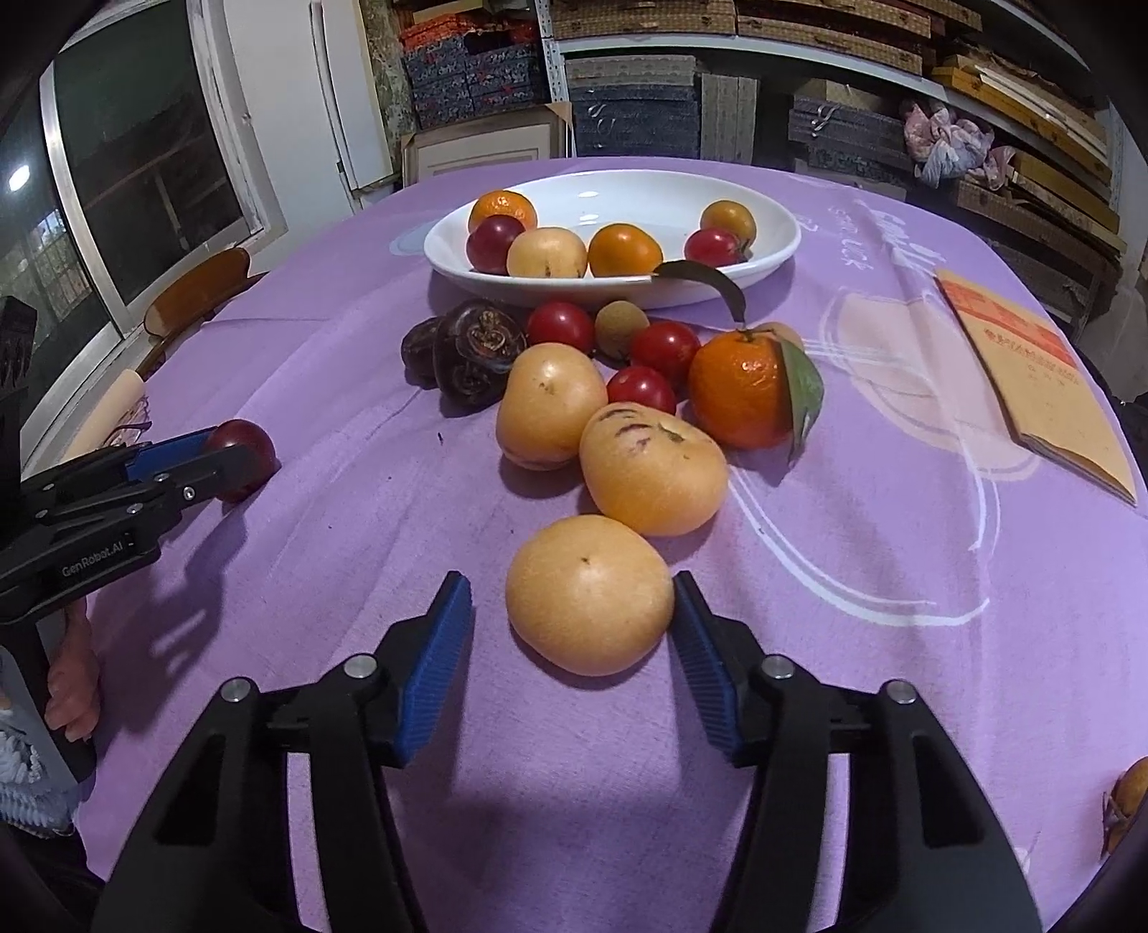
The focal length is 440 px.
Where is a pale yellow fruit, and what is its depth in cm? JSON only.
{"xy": [587, 588], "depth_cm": 10.1}
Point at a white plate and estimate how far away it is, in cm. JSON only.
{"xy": [664, 202], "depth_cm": 32.2}
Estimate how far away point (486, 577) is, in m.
0.138
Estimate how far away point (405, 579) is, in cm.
14.0
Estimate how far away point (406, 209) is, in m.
0.493
